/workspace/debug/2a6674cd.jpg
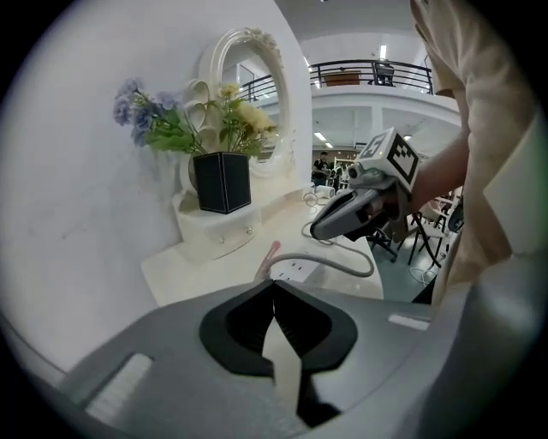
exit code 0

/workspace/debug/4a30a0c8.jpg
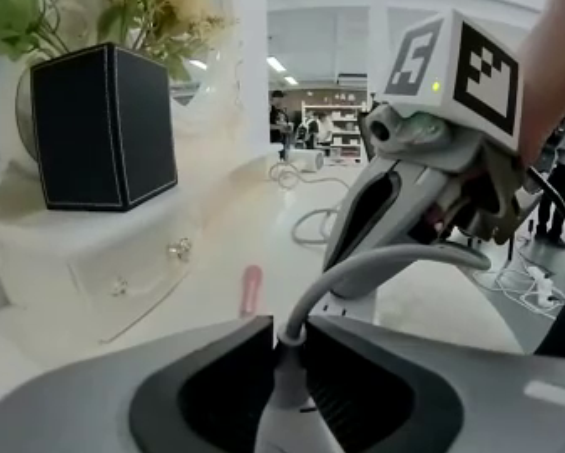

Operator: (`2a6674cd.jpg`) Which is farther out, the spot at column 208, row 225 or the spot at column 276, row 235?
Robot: The spot at column 276, row 235
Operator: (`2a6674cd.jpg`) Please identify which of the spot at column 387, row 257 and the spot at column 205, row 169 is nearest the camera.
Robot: The spot at column 205, row 169
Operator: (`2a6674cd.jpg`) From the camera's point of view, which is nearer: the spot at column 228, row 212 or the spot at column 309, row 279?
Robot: The spot at column 309, row 279
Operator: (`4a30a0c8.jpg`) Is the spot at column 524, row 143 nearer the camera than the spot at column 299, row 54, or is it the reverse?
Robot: The spot at column 524, row 143
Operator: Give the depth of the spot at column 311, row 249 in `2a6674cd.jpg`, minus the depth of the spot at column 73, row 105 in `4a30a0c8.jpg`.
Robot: 6.2 inches
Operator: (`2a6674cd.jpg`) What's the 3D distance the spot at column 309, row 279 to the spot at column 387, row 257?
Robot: 74.2 inches
